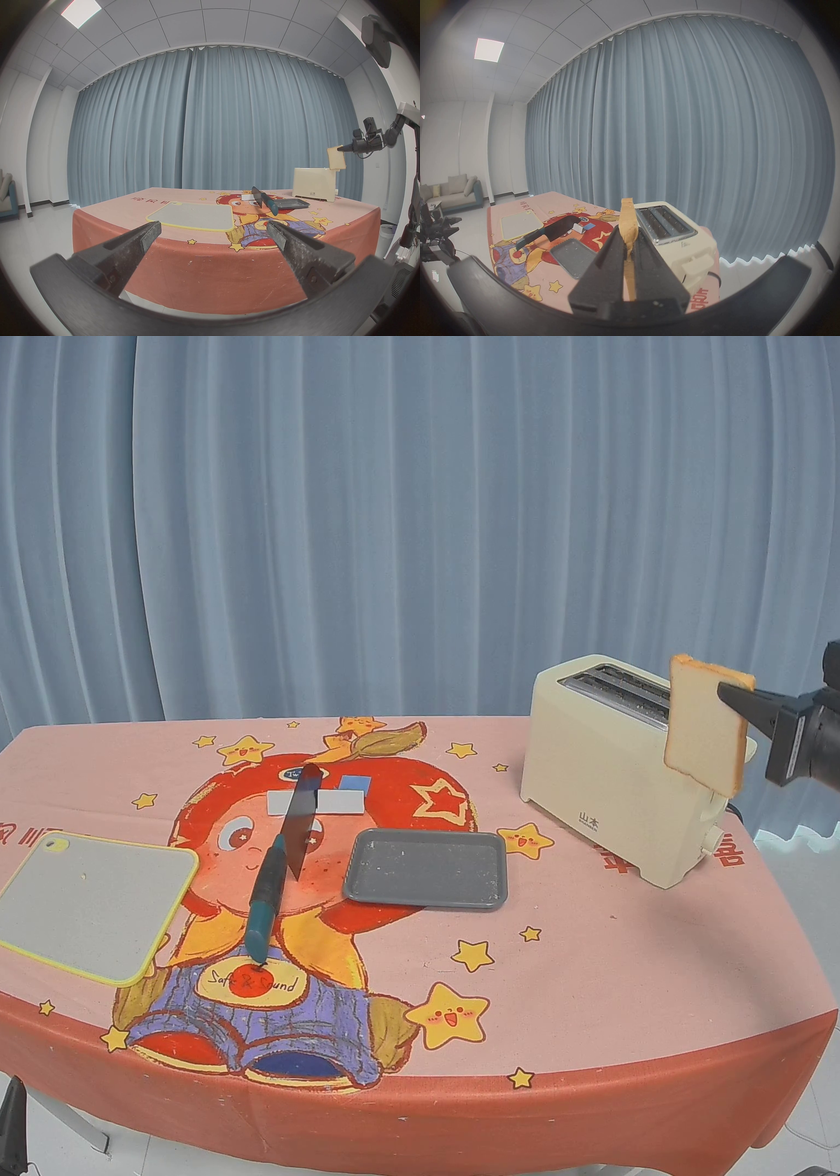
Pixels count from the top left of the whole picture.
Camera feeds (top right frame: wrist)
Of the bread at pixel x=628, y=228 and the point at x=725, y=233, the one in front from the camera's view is the bread at pixel x=628, y=228.
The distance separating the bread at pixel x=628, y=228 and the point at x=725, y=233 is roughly 123.5 centimetres.
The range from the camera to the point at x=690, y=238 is 16.5 centimetres.
